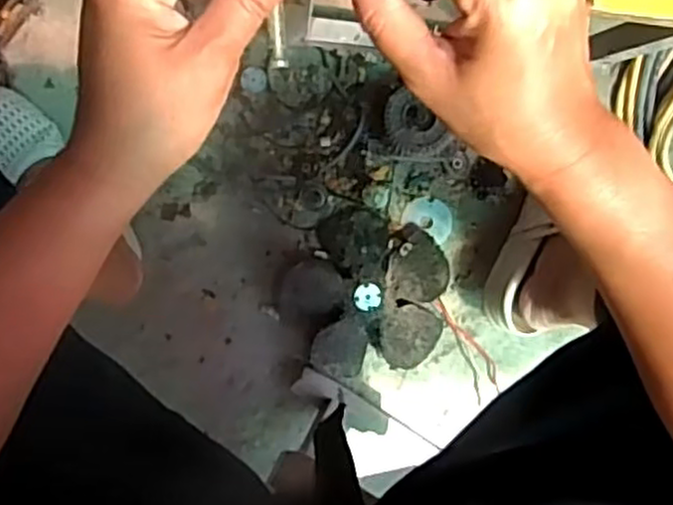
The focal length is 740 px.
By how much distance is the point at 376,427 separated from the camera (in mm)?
877

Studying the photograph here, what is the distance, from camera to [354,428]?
882 millimetres

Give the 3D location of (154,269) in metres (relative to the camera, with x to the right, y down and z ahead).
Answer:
(-0.205, 0.019, 0.864)

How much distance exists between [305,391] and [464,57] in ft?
2.051

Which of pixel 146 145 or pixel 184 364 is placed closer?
pixel 146 145

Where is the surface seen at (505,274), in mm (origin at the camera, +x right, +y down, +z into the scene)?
(187, 24, 810)

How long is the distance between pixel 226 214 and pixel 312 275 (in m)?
0.125

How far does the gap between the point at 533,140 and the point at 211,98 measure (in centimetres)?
13.8

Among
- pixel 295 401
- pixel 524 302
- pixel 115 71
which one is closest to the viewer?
pixel 115 71

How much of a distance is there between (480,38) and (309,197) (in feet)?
1.901

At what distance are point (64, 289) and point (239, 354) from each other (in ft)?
1.783

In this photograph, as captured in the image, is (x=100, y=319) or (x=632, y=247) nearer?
(x=632, y=247)

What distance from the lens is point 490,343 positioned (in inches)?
35.08

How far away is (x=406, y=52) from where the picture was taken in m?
0.303

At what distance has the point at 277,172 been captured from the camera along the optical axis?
850 mm

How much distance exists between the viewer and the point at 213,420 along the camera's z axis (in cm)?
88.0

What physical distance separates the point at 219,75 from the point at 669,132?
2.241ft

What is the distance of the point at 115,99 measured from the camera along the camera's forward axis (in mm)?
308

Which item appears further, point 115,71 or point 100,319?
point 100,319

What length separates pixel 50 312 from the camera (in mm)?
346

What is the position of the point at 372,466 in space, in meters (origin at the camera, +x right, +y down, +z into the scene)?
(0.043, 0.245, 0.869)

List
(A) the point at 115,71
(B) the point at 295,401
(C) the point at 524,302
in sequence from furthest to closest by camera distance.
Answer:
(B) the point at 295,401
(C) the point at 524,302
(A) the point at 115,71

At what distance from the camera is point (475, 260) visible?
873 mm
